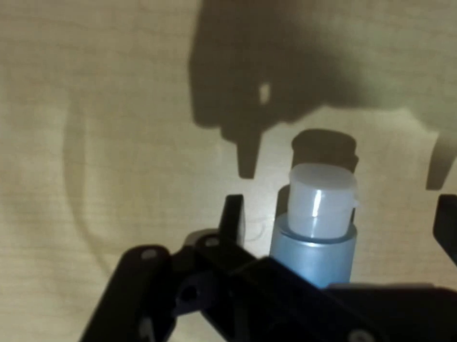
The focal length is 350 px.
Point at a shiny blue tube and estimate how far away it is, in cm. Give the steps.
Position in the image: (317, 258)
Edges: (271, 246), (353, 258)
Size in the image = sqrt((353 - 271)^2 + (258 - 246)^2) = 83 px
Physical size: about 4.0 cm
Depth = focal length * physical size / size in the image = 350 * 4.0 / 83 = 16.9 cm
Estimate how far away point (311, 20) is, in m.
0.152
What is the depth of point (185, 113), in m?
0.171
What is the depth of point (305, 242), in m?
0.162
